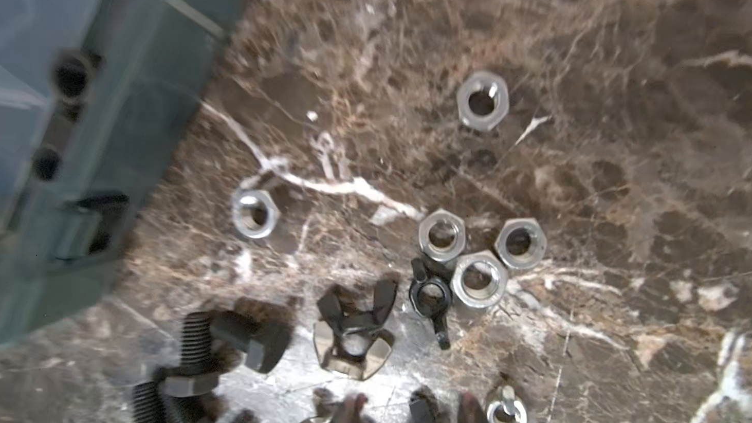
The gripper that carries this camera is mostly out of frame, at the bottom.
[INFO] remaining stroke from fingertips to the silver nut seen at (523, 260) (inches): 2.6
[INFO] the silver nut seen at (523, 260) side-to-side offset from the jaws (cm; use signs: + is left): -5.0
